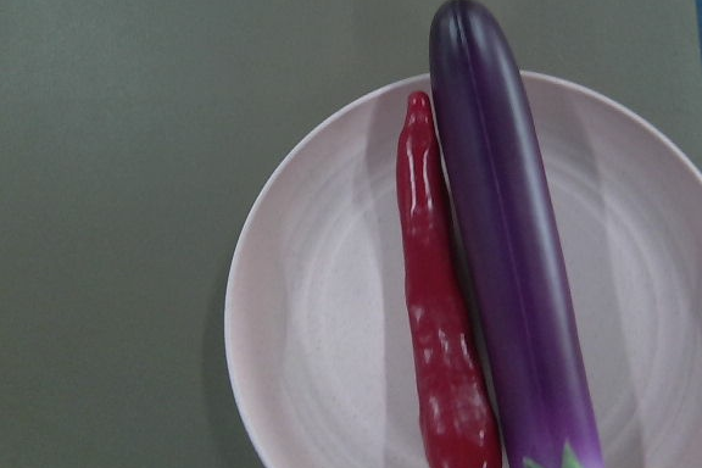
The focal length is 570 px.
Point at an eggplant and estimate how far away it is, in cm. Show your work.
Pixel: (500, 189)
Edges: (465, 260), (558, 240)
Size in pixels = sqrt((558 - 465)**2 + (260 - 240)**2) = 95 px
Real size ~ 3.8 cm
Depth = focal length * real size / size in pixels = 570 * 3.8 / 95 = 22.8 cm
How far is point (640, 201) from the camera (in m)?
0.254
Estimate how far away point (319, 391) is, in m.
0.253
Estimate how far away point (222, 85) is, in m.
0.300
